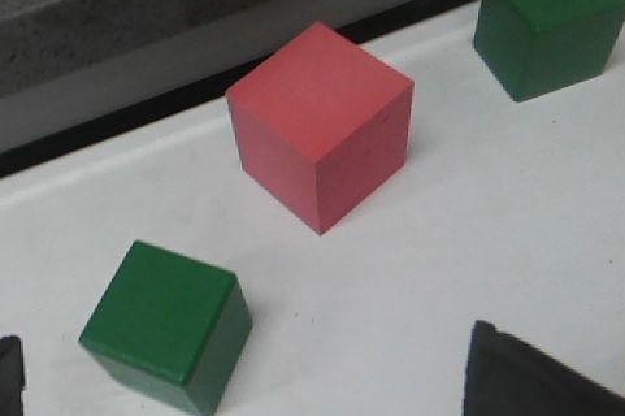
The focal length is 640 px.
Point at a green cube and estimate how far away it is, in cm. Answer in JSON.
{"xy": [168, 326], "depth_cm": 24.6}
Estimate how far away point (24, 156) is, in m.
0.366
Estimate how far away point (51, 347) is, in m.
0.303
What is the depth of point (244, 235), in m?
0.318
